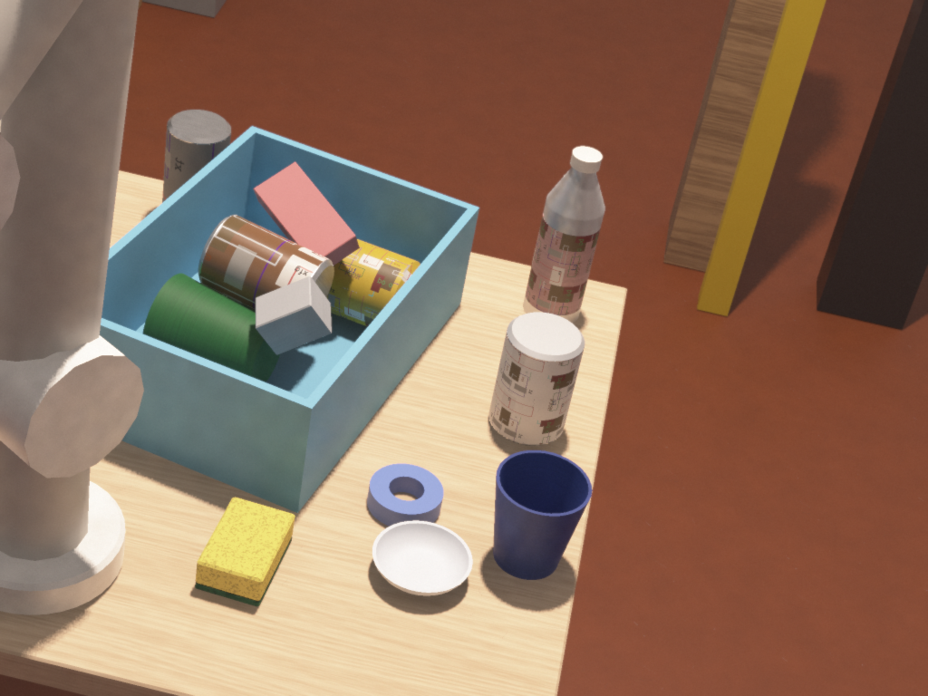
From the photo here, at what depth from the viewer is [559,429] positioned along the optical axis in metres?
1.62

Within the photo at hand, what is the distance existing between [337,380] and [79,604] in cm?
28.6

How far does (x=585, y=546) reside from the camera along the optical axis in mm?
2662

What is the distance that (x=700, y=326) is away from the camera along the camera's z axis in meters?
3.20

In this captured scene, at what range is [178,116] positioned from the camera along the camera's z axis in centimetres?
176.1

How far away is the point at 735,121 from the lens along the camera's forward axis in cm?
314.8

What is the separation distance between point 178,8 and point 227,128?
2.22 metres

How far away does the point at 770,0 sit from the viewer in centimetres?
300.1

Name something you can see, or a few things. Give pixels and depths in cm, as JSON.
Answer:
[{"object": "bowl", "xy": [421, 557], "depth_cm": 146.8}, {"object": "sponge", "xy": [245, 552], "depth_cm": 140.1}]

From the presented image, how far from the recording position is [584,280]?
5.775 ft

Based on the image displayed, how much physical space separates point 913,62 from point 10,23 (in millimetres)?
2235

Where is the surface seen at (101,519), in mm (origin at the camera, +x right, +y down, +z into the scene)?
(-299, 142, 1399)

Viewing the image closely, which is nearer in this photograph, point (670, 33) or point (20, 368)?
point (20, 368)

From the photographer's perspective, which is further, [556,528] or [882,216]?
[882,216]

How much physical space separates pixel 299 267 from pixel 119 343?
7.51 inches

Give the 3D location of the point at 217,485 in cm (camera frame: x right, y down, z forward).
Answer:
(-21.9, 12.2, 150.6)

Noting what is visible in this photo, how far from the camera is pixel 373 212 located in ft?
5.77
